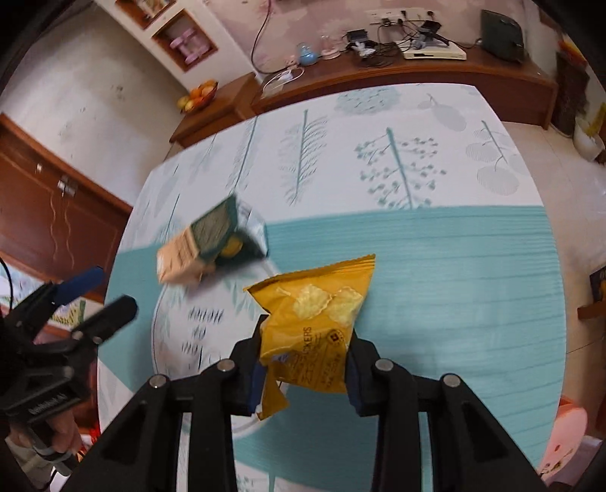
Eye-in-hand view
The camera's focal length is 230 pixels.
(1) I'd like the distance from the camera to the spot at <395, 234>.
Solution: 170mm.
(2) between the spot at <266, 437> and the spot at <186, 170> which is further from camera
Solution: The spot at <186, 170>.
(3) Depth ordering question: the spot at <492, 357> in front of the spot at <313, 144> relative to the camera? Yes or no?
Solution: Yes.
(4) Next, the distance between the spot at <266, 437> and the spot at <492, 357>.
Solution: 183mm.
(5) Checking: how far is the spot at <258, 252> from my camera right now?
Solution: 207mm.
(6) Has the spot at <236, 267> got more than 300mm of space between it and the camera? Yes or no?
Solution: No.
